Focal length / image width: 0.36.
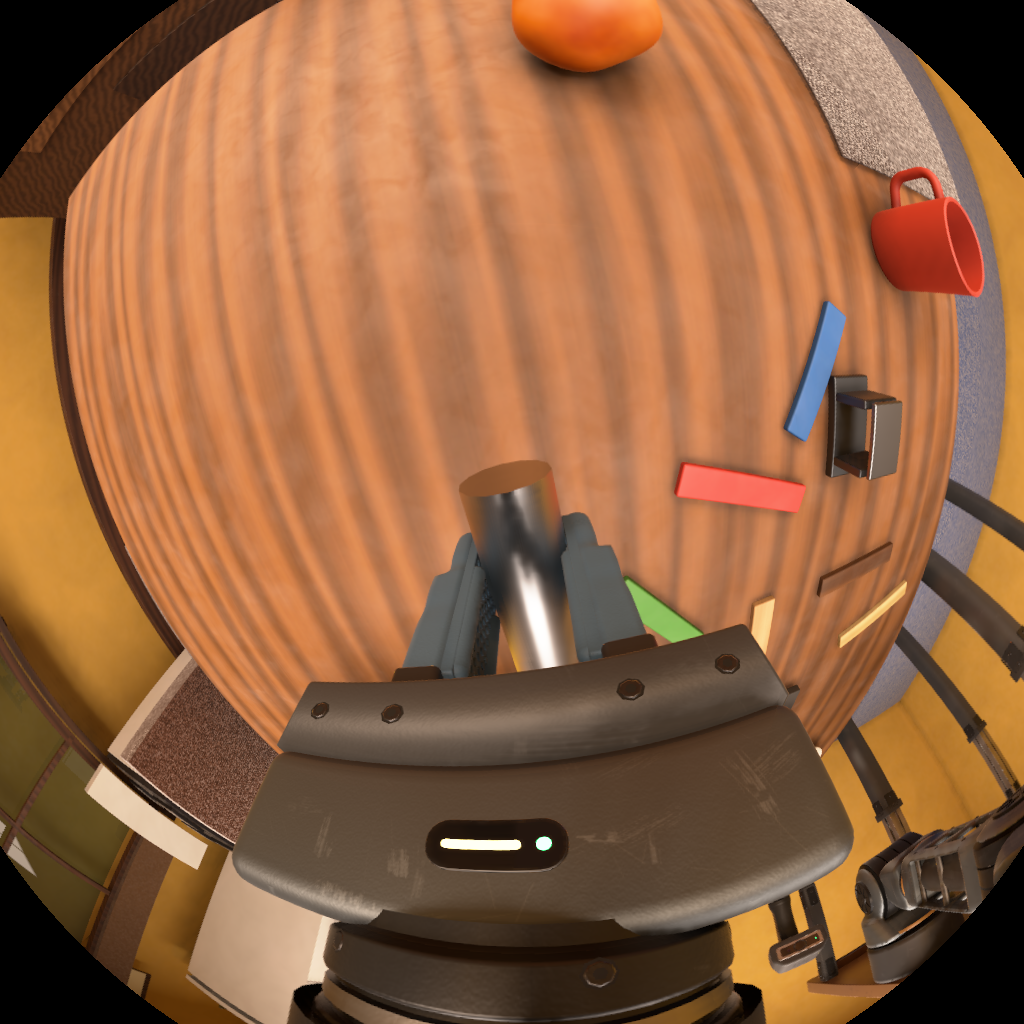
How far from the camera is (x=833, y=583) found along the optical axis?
28.5 centimetres

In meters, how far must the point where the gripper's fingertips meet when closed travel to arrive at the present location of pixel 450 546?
0.143

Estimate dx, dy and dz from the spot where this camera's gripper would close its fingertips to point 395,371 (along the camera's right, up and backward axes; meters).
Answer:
(-0.086, 0.113, -0.078)

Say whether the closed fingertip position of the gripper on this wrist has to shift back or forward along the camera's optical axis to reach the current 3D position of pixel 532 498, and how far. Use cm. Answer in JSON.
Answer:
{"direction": "back", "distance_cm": 4.2}

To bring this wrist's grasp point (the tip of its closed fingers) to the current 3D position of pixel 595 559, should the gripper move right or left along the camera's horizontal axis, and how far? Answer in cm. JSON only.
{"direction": "right", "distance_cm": 1.8}

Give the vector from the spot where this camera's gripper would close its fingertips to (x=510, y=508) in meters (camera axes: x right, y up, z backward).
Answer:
(-0.007, 0.018, 0.043)

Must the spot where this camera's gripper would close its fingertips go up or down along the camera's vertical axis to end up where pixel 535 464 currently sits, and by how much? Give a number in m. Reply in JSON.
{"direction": "up", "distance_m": 0.033}

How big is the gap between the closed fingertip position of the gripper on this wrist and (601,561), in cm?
4.9

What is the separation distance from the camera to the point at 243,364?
225 millimetres

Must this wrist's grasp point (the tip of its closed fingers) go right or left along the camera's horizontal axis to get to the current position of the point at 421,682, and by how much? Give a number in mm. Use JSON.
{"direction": "left", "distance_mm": 25}

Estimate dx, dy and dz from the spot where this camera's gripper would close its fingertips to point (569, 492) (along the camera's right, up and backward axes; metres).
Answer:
(0.035, 0.031, -0.111)

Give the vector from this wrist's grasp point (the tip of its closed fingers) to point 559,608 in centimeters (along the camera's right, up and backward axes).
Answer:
(1.0, -1.8, 2.4)

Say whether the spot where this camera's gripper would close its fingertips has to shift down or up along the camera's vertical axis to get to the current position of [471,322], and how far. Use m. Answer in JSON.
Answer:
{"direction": "up", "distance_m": 0.140}

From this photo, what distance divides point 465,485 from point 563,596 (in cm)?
5.2

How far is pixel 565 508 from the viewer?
0.268 m

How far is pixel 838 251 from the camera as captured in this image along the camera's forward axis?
0.164m

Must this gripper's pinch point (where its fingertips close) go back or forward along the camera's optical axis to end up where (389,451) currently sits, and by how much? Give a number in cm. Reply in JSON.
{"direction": "forward", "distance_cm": 10.2}

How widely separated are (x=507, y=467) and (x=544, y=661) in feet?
0.251

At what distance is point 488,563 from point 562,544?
26 mm

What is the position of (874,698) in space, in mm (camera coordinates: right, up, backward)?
(3003, -1545, -1690)
